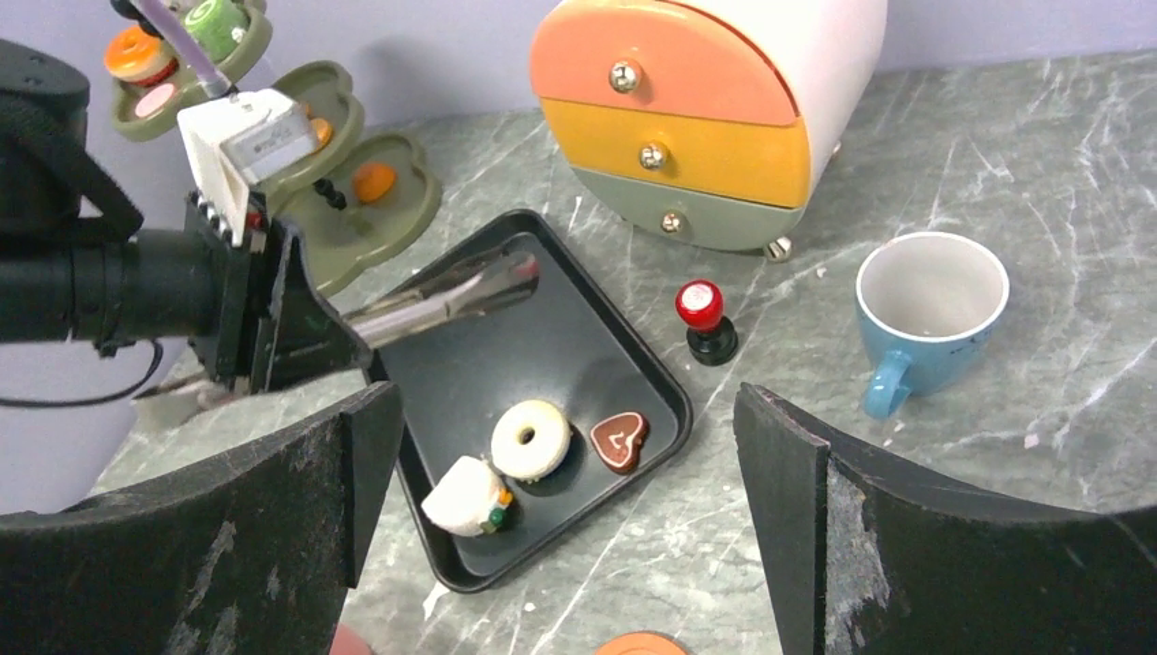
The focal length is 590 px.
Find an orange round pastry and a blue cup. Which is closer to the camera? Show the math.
Orange round pastry: at (375, 178), depth ≈ 78.2 cm
Blue cup: at (933, 279), depth ≈ 39.8 cm
Depths: 39.8 < 78.2
Closer to the camera: blue cup
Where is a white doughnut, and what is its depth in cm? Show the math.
Position in the image: (524, 457)
Opposite edges: (512, 477), (549, 403)
Span in the image = √((549 − 512)² + (477 − 403)²) = 83 px
Real span ≈ 6.7 cm
Distance from the camera = focal length × real span ÷ span in the image = 590 × 6.7 ÷ 83 = 47.6 cm
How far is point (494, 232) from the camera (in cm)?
65.2
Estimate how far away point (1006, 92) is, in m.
0.541
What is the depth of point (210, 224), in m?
0.303
